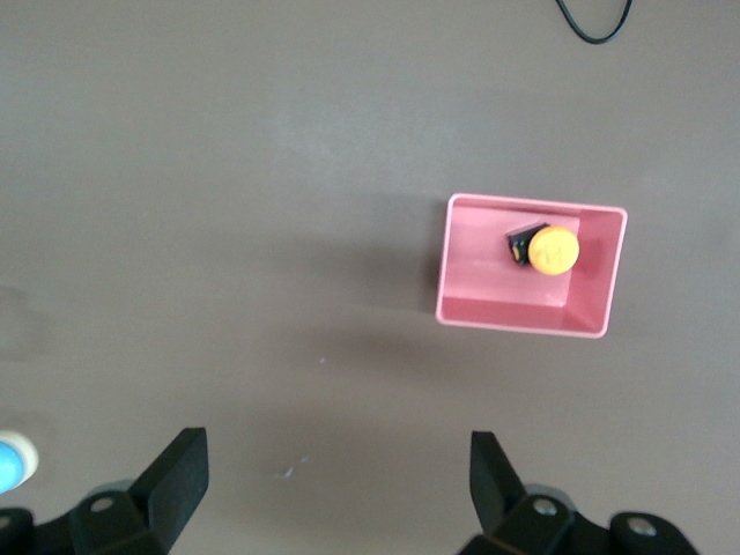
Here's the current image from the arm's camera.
Query: Looking down from my wrist, is the yellow button off to my left? Answer in JSON.
Result: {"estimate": false}
Query: From the hand camera, give the yellow button's vertical offset from the gripper centerline. Answer in centimetres. Answer in JSON. Count up as positive.
Result: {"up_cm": 6.2}
Query: Along the direction of approach, how far does the yellow button lie ahead of the tips (centimetres)? Answer in JSON.
Result: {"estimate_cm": 19.6}
